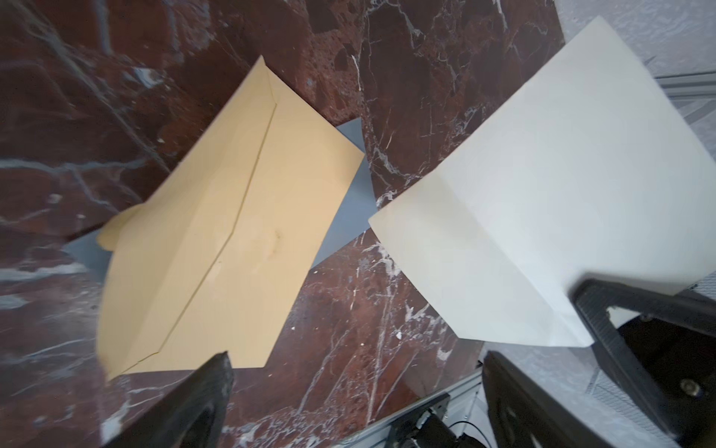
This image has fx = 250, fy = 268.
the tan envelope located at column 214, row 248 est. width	0.14 meters
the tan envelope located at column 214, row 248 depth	0.19 meters
